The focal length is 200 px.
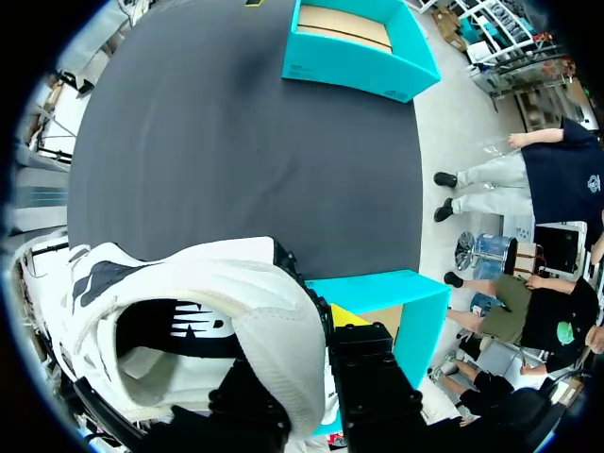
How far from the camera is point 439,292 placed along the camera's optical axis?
284mm

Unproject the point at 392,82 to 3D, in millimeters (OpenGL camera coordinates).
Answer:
(156, 311, -304)

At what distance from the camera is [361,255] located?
0.390 metres

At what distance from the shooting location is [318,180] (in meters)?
0.355

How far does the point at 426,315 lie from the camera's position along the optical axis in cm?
34.4

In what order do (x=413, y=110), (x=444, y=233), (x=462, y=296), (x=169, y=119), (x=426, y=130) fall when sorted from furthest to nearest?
1. (x=462, y=296)
2. (x=444, y=233)
3. (x=426, y=130)
4. (x=413, y=110)
5. (x=169, y=119)

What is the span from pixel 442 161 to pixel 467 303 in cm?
158.0

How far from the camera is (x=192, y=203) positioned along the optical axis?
30.5 cm

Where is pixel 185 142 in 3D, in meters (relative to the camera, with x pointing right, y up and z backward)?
(-0.250, 0.171, -0.287)

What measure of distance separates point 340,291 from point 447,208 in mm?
1445

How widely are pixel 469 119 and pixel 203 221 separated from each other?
252.8cm

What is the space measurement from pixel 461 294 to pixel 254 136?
7.382 ft

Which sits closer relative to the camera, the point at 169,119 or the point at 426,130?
the point at 169,119

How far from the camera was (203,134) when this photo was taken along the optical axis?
295 mm

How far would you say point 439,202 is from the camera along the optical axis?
1.386m

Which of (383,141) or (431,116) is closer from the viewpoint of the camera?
(383,141)

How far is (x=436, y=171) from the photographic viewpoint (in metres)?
1.352

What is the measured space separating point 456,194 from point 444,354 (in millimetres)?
1867

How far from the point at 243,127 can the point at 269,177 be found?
0.112 metres

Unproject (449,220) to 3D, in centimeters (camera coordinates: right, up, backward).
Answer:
(114.5, 10.3, -143.9)

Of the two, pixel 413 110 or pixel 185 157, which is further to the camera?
pixel 413 110

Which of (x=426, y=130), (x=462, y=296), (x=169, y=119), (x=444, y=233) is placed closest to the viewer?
(x=169, y=119)

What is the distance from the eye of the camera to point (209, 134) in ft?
0.977
